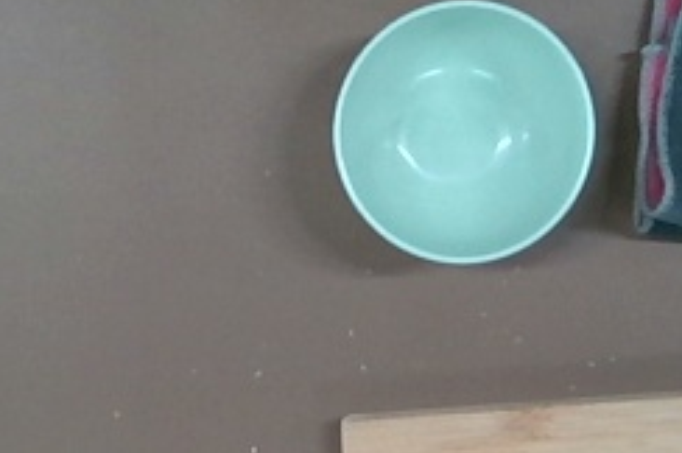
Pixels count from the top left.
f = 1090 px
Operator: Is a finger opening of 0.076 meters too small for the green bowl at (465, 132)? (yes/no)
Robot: yes
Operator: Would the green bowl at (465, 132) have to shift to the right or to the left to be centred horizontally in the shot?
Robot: left
